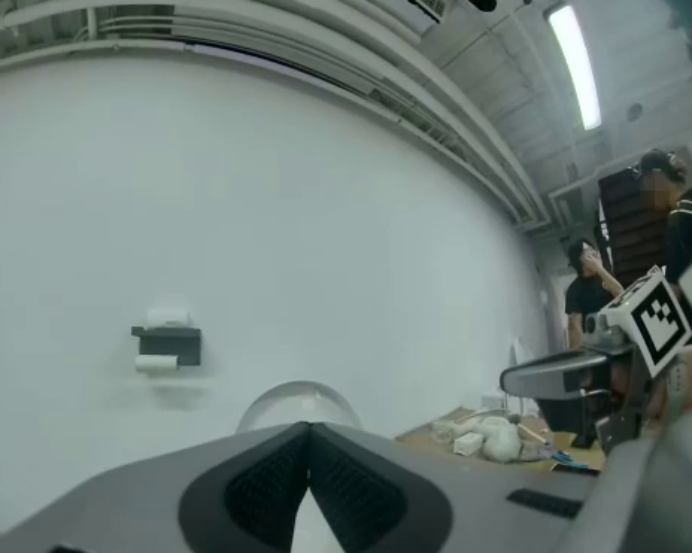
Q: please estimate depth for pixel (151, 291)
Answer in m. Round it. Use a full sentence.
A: The range from the camera to pixel (151, 291) is 0.48 meters.
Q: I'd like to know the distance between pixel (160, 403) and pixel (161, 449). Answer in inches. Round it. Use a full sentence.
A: The estimated distance from pixel (161, 449) to pixel (160, 403) is 5 inches.
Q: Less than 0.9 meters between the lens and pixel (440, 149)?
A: No
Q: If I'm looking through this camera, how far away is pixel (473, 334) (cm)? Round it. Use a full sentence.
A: In this image, the depth of pixel (473, 334) is roughly 139 centimeters.
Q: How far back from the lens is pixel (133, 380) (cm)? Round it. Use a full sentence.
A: The z-distance from the camera to pixel (133, 380) is 38 centimeters.
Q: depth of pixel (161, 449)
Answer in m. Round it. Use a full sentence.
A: Pixel (161, 449) sits 0.36 meters from the camera.
